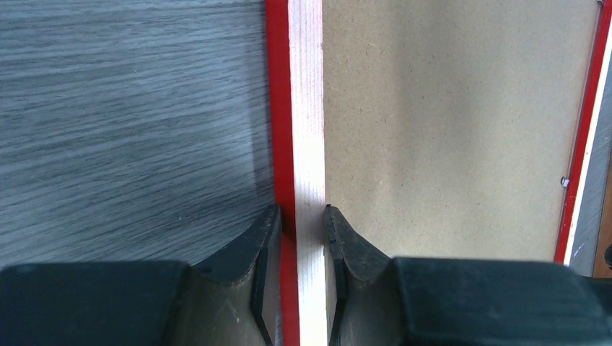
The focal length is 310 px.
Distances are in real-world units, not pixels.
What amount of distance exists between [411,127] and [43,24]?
0.166 metres

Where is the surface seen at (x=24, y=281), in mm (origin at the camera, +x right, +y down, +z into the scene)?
(-30, 11, 33)

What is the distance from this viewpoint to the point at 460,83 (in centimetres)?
19.7

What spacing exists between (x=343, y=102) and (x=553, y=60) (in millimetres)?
231

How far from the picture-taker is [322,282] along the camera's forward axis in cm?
16.0

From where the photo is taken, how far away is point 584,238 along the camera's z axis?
0.403m

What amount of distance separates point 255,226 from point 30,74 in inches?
3.35

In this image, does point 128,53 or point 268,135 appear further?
point 268,135

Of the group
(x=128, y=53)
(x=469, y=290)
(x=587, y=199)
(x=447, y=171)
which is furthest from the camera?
(x=587, y=199)

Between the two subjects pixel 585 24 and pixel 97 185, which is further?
pixel 585 24

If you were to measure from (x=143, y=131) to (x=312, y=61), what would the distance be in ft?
0.240

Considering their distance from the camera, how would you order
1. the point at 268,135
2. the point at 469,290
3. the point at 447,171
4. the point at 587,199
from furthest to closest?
the point at 587,199 > the point at 447,171 > the point at 268,135 > the point at 469,290

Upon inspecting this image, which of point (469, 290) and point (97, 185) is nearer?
point (469, 290)

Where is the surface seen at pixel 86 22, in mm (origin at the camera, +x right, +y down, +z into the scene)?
(-71, -49, 100)

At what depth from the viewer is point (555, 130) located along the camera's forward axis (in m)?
0.282

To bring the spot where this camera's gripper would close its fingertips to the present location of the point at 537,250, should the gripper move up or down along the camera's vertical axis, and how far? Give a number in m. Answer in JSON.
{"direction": "down", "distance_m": 0.058}

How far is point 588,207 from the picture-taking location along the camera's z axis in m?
0.390

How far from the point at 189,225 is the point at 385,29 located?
132 millimetres

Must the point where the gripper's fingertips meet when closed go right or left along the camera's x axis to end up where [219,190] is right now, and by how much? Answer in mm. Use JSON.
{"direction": "left", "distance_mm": 35}

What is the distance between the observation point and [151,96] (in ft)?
0.373

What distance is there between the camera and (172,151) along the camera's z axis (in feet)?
0.397

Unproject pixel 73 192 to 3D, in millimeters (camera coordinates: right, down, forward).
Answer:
(-80, 6, 107)

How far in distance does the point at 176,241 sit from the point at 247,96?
0.222ft

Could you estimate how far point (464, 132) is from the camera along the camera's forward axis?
20.8 cm

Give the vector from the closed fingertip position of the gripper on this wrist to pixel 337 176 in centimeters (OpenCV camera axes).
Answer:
(1.8, -1.7, 0.7)

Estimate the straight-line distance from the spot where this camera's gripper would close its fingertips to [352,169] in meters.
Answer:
0.036

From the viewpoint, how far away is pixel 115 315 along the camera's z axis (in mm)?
31
